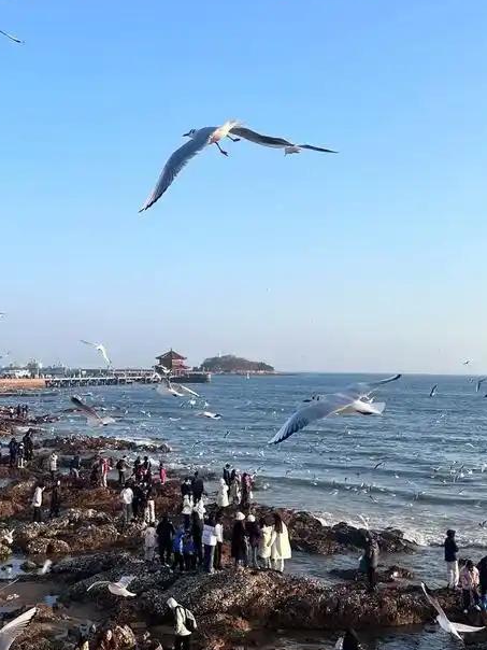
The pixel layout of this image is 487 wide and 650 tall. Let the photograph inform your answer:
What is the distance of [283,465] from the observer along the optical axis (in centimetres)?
4000

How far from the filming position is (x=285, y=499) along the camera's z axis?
29662 mm

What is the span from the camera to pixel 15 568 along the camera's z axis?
661 inches

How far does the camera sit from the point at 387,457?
144 ft

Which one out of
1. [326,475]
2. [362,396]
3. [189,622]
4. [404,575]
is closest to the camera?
[362,396]

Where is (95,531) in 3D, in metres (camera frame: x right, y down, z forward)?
(-3.82, 5.26, 19.19)

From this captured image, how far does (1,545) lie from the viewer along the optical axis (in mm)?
17868

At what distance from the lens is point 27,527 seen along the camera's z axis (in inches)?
760

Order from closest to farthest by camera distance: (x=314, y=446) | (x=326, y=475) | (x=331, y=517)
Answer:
1. (x=331, y=517)
2. (x=326, y=475)
3. (x=314, y=446)

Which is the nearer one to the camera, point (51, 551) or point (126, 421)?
point (51, 551)

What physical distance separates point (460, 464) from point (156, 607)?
102ft

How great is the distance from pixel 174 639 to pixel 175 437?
42533 millimetres

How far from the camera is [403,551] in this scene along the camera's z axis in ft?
69.4

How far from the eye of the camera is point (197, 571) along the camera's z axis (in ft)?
50.5

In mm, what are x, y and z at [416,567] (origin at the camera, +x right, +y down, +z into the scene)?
(4238, 6005, 19477)

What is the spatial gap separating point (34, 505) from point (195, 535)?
24.8ft

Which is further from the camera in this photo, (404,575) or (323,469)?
(323,469)

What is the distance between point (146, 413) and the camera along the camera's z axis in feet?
252

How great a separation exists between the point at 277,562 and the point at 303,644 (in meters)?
4.06

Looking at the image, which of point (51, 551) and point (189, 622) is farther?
point (51, 551)

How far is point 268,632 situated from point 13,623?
759cm

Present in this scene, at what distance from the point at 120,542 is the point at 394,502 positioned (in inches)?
554

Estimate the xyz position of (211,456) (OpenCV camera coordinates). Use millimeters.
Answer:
(-1906, 7478, 43088)
